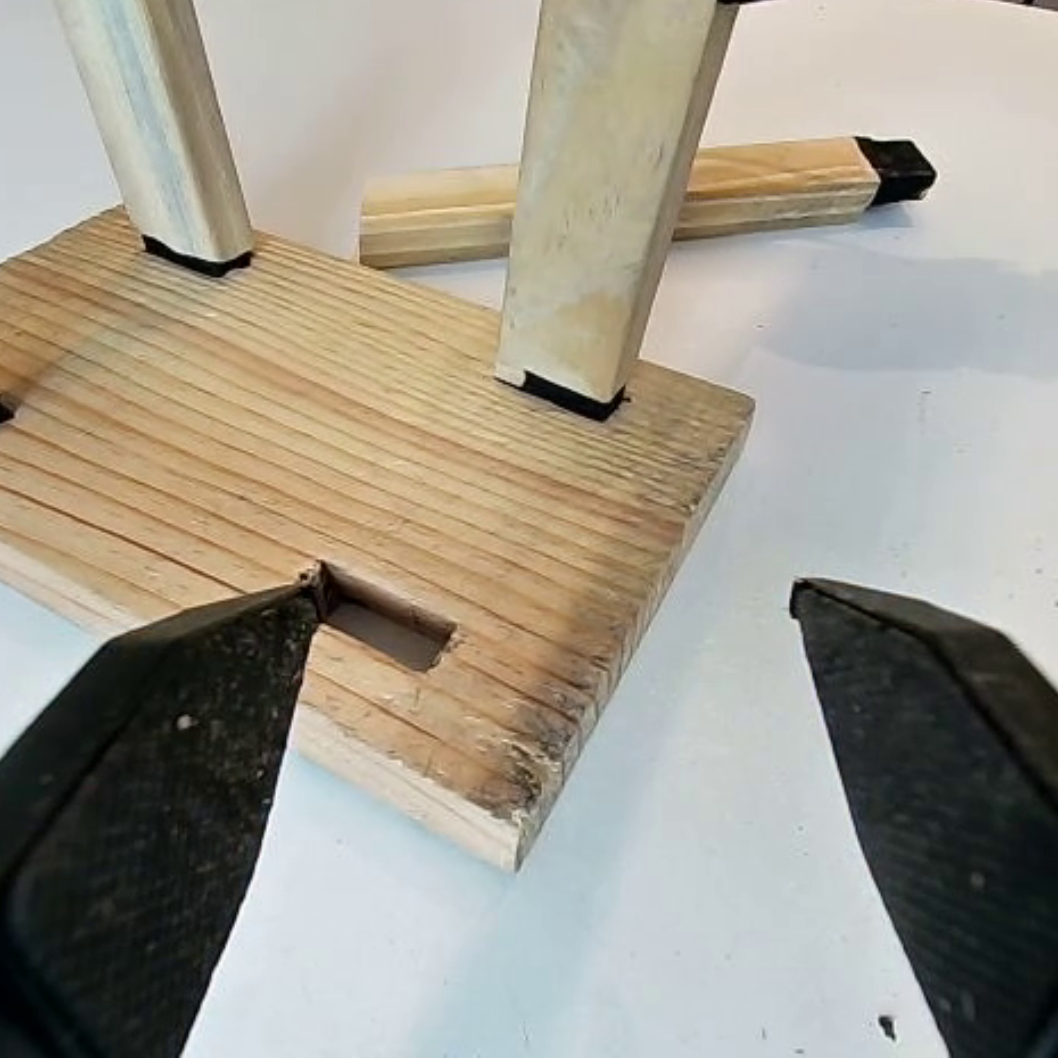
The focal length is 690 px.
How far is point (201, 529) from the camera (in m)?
0.159
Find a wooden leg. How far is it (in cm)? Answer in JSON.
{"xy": [130, 21], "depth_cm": 17.8}
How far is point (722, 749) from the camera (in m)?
0.154
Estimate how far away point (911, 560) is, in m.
0.190
